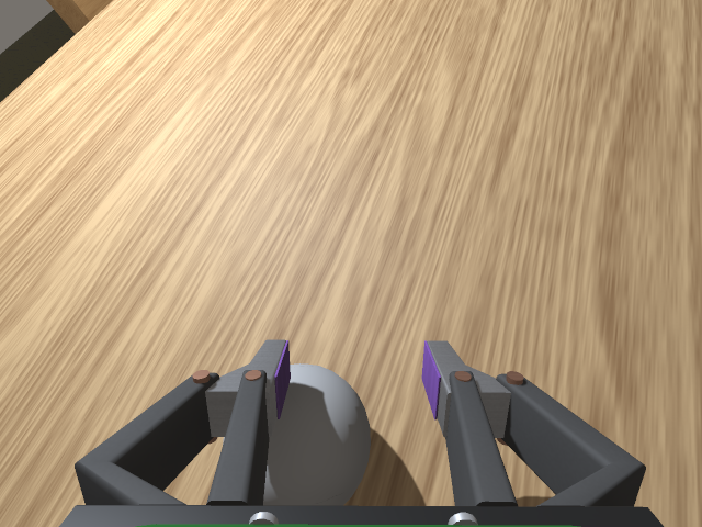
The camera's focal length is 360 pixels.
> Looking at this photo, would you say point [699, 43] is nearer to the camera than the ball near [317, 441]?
No
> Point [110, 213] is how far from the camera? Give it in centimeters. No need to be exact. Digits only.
29
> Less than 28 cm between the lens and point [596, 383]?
Yes
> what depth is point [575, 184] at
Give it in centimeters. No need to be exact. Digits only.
20
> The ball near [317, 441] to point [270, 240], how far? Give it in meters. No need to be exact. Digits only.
0.15
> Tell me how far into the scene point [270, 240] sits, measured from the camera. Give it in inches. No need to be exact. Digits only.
9
